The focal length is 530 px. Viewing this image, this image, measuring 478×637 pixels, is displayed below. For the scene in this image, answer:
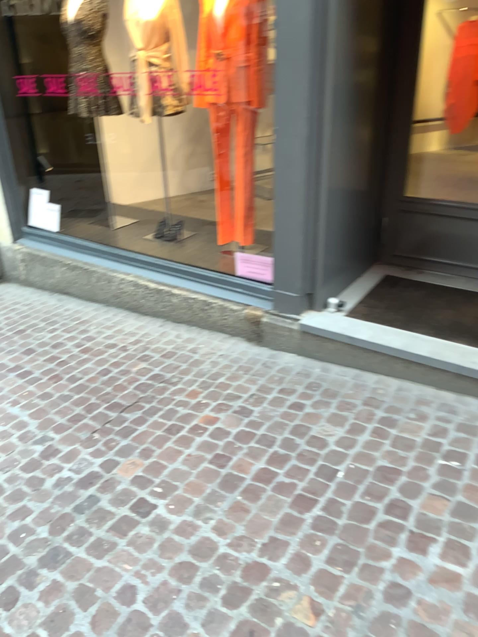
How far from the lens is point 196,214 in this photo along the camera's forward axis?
493 centimetres

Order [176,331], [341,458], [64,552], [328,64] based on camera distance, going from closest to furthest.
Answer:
[64,552] → [341,458] → [328,64] → [176,331]

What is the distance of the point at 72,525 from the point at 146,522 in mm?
293

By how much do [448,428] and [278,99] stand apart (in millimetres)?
1725

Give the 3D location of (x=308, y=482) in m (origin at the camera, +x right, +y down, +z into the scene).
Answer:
(0.29, 0.69, 2.14)

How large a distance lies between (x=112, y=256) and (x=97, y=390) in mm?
1330

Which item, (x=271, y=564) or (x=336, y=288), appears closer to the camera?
(x=271, y=564)

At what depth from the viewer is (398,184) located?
346cm

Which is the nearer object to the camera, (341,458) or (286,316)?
(341,458)

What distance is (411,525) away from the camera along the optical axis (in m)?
1.89

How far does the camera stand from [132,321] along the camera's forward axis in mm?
3715

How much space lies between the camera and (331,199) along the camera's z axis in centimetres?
293

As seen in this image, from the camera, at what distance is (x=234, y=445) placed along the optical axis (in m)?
2.39

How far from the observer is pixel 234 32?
309 centimetres

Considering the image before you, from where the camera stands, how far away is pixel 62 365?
320cm

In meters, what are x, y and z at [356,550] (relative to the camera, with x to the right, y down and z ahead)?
(0.41, 0.82, 1.82)

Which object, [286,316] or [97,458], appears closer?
[97,458]

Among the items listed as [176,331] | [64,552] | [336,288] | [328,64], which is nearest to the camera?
[64,552]

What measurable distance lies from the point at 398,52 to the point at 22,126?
3.02 metres

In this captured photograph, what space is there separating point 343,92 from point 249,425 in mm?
1781

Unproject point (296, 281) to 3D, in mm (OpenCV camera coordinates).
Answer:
(327, -171, 2955)

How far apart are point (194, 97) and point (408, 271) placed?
5.78 feet

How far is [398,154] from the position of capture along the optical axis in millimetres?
3381
